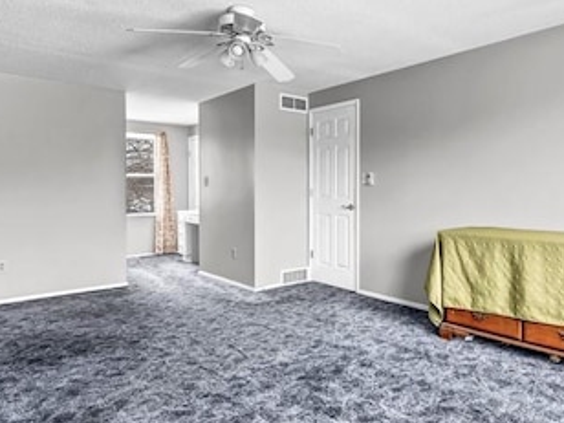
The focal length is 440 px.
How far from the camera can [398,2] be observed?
2.70 metres

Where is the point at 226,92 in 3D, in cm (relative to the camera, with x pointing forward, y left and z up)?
(565, 59, 148)

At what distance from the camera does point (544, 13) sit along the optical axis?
8.68 feet

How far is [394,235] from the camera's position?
4.37m

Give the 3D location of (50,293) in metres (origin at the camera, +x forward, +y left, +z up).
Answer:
(5.50, 2.31, -0.84)

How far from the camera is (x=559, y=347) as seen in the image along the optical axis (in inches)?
102

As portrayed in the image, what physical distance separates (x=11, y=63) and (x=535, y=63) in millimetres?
4693

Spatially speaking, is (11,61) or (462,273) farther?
(11,61)

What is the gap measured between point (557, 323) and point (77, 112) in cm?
526

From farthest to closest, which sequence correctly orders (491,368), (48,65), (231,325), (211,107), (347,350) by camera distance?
(211,107) → (48,65) → (231,325) → (347,350) → (491,368)

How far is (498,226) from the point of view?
3352 millimetres

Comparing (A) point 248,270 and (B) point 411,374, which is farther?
(A) point 248,270

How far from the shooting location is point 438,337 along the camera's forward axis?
3.31 metres

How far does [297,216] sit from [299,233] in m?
0.20

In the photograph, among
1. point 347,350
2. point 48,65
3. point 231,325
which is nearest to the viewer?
point 347,350

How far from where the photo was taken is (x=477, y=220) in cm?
353

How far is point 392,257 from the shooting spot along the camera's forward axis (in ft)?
14.4

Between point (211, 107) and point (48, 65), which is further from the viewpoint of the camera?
point (211, 107)

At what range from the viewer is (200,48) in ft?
12.6

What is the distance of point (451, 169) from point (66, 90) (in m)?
4.27

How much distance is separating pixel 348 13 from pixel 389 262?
2499 mm

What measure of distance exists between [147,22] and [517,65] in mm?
2797

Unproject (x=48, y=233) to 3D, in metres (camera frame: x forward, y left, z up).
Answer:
(5.50, 2.35, -0.20)
